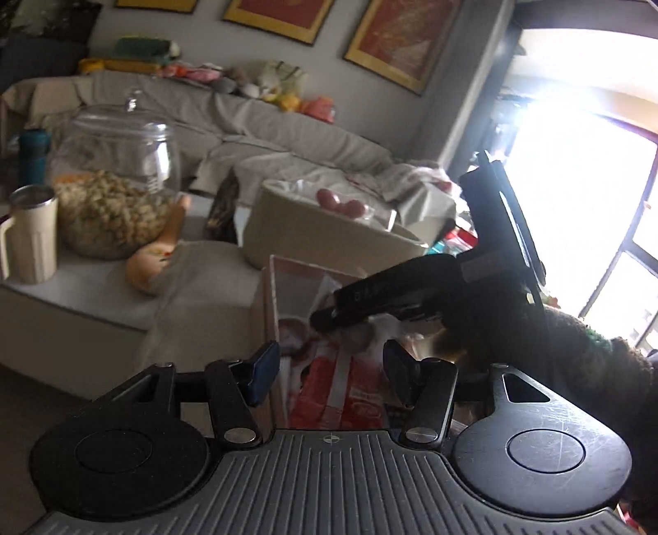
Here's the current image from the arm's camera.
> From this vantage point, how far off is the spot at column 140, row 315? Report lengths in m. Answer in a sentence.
The z-distance from the camera to the spot at column 140, row 315 is 0.39 m.
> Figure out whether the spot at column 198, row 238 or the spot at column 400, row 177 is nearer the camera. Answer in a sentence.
Comparing how far the spot at column 400, row 177 and the spot at column 198, row 238 are from the camera, the nearer is the spot at column 198, row 238.
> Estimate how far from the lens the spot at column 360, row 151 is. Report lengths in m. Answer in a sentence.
From the viewpoint of this photo, the spot at column 360, row 151 is 1.98 m away.
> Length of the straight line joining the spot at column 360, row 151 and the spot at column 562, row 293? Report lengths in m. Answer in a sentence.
A straight line from the spot at column 360, row 151 to the spot at column 562, row 293 would be 2.33 m long.
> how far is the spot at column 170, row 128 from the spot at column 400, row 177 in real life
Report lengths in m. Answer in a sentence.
Between the spot at column 400, row 177 and the spot at column 170, row 128, the distance is 1.41 m.
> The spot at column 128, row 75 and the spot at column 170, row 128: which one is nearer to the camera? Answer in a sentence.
Looking at the spot at column 128, row 75 and the spot at column 170, row 128, the camera sits closer to the spot at column 170, row 128.
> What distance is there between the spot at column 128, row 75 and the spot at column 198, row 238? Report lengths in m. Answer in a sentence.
The 3D distance between the spot at column 128, row 75 and the spot at column 198, row 238 comes to 1.68 m.
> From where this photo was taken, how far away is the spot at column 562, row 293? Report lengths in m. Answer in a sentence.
The spot at column 562, row 293 lies at roughly 2.36 m from the camera.
